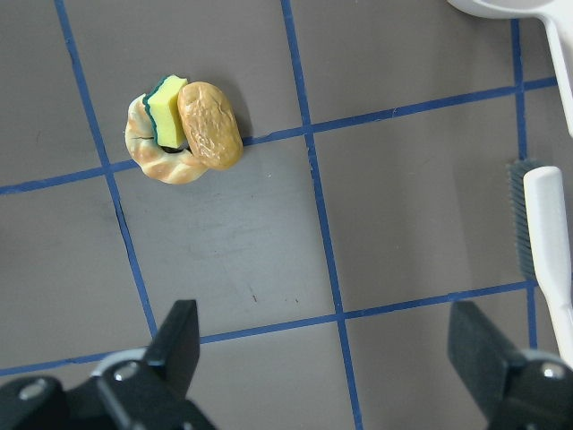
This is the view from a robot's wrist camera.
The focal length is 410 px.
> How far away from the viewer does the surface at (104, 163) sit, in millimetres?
Looks like 475 millimetres.
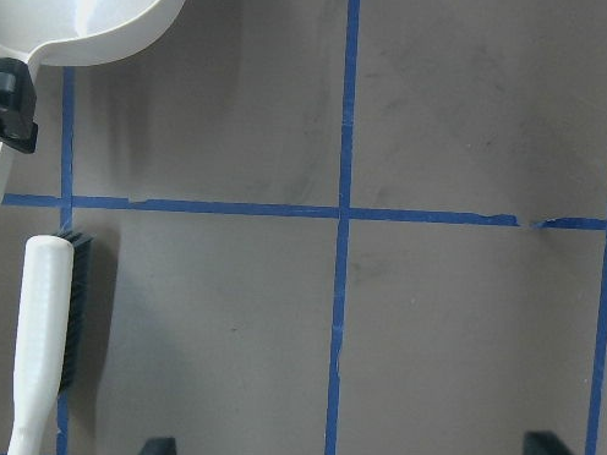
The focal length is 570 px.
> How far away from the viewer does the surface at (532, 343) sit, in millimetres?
Looks like 503 millimetres.
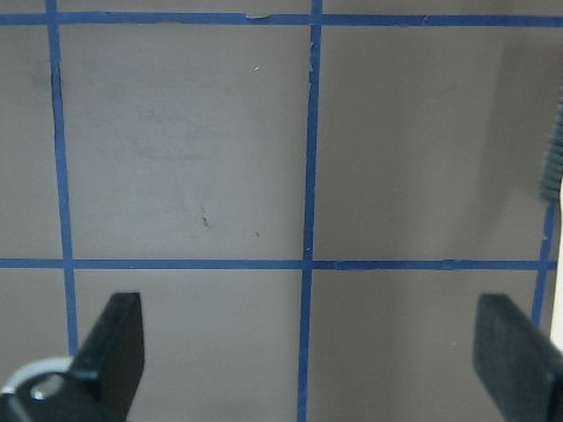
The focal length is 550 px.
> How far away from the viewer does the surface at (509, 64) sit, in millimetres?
Looks like 506 millimetres.
